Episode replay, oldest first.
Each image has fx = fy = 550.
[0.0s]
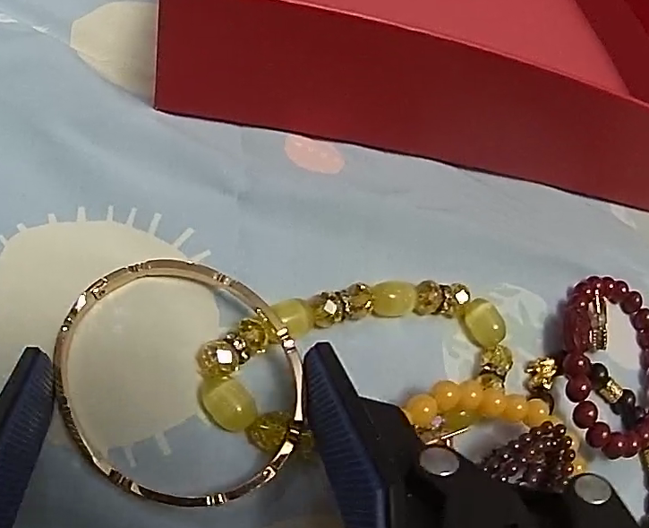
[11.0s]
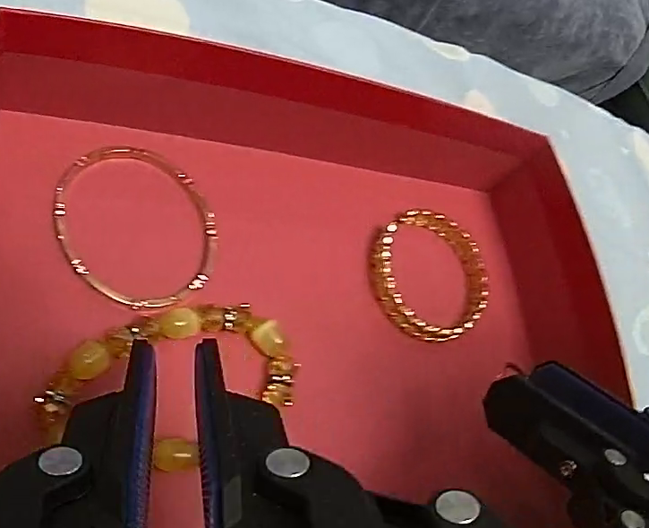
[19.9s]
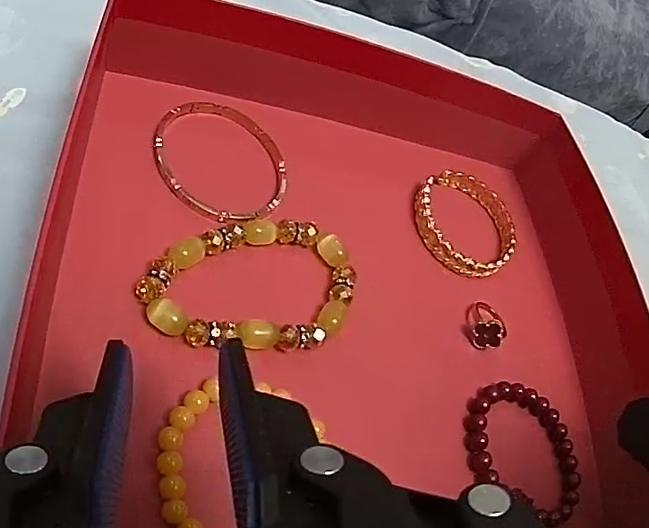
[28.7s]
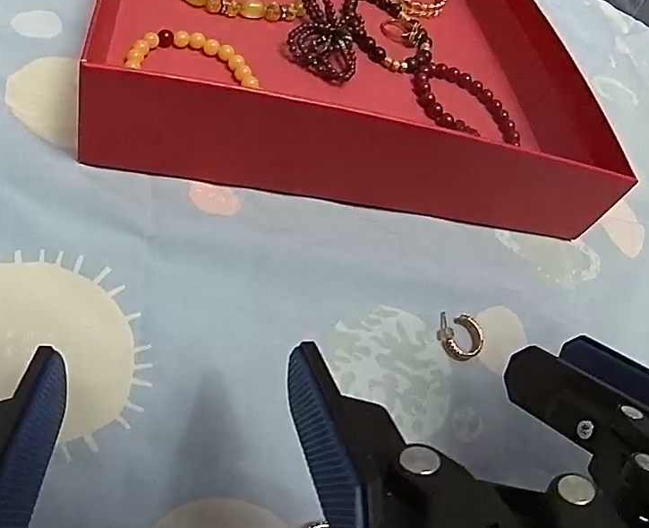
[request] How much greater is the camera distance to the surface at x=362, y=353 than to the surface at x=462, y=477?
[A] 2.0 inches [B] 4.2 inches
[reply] B
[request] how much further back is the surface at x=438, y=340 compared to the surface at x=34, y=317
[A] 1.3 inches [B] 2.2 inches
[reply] B
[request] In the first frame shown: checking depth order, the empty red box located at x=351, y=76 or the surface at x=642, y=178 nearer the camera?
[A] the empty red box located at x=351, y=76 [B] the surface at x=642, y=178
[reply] A
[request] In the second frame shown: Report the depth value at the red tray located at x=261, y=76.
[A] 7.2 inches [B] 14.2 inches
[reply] A
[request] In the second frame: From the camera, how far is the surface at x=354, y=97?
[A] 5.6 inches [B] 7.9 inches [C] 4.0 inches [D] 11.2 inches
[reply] B
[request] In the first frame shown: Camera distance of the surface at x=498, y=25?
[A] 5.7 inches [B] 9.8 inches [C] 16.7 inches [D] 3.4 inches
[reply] B
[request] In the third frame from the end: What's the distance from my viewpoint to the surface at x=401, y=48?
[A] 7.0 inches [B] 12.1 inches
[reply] B
